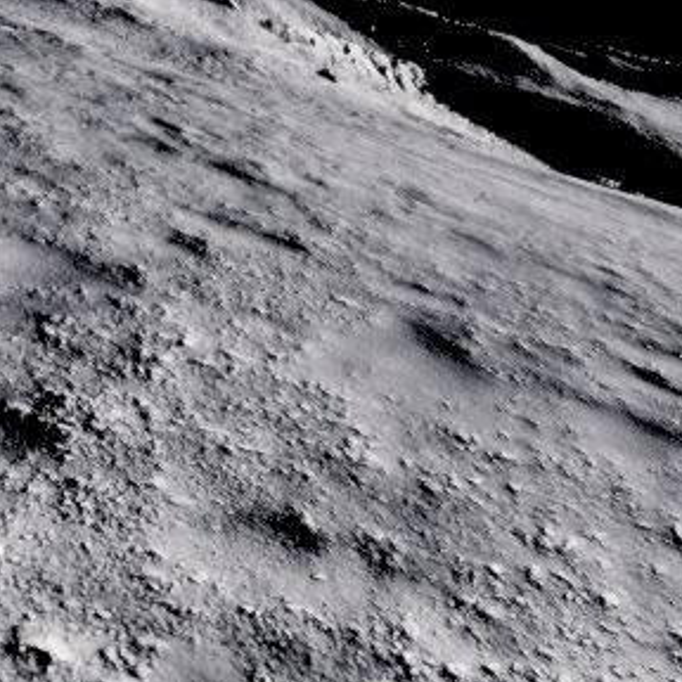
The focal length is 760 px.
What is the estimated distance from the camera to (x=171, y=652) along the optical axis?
254 centimetres

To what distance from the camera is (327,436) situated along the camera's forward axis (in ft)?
13.6

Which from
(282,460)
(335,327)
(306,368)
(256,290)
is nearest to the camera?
(282,460)

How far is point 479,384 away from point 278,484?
2.08 meters

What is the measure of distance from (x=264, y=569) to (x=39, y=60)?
42.9 ft

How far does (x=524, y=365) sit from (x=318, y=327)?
5.28 feet

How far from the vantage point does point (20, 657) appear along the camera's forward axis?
2.44m

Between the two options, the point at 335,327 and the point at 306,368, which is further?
the point at 335,327

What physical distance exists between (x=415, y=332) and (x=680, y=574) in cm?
295

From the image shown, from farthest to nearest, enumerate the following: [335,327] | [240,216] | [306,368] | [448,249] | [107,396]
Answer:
[448,249] → [240,216] → [335,327] → [306,368] → [107,396]

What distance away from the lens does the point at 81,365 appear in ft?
14.3

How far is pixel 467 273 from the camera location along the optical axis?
7.99 meters

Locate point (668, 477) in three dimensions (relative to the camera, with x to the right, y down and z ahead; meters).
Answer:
(2.08, 0.86, 4.46)

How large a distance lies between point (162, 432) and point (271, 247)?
3584 millimetres

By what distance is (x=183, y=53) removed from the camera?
204 ft

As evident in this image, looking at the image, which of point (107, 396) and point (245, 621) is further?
point (107, 396)

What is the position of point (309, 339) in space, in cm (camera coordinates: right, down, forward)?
(-18, 1, 537)

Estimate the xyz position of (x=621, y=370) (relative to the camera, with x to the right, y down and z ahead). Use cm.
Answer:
(241, 26, 617)

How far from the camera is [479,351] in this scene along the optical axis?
19.2 ft

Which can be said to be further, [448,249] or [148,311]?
[448,249]

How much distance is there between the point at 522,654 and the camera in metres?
2.78

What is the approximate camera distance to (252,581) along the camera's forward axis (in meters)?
2.95

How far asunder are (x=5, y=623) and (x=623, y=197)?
55.5 meters
